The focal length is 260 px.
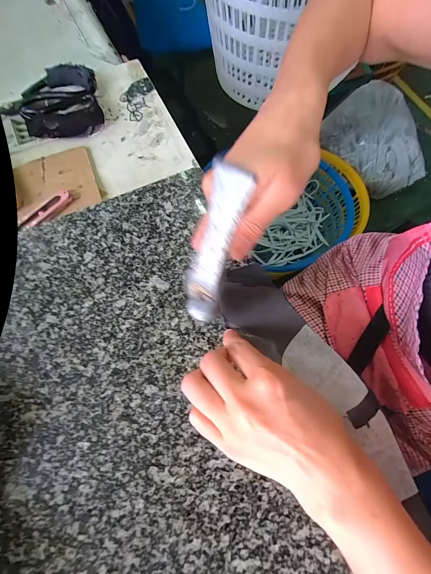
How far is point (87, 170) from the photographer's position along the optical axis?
0.342m

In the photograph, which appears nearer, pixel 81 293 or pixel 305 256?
pixel 81 293

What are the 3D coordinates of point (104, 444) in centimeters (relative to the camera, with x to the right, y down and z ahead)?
(-9.7, 13.7, 23.0)

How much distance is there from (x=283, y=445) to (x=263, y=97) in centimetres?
86.8

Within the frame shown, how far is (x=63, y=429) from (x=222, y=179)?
0.812ft

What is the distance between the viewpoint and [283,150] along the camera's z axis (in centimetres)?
18.0

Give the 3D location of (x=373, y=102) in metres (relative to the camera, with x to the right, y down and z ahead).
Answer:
(0.661, -0.772, 1.102)

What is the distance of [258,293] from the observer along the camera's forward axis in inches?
10.44

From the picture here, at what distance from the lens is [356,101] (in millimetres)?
1097

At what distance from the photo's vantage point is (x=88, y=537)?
0.685 feet

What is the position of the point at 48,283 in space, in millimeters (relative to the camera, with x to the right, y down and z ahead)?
(-175, -4, 276)

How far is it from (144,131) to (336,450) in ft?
1.387

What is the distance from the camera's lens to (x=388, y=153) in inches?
41.25

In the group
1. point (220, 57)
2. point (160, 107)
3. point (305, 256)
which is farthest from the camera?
point (305, 256)

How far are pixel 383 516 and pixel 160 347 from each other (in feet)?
0.657

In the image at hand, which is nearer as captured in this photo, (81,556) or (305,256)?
(81,556)

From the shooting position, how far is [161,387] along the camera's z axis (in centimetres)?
24.6

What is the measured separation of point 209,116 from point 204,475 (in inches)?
65.16

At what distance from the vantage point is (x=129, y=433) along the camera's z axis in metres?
0.232

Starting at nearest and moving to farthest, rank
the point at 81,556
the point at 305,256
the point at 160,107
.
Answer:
the point at 81,556
the point at 160,107
the point at 305,256

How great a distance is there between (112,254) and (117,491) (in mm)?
220

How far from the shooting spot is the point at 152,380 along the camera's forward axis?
247 millimetres

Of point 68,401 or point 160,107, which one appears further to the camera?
point 160,107
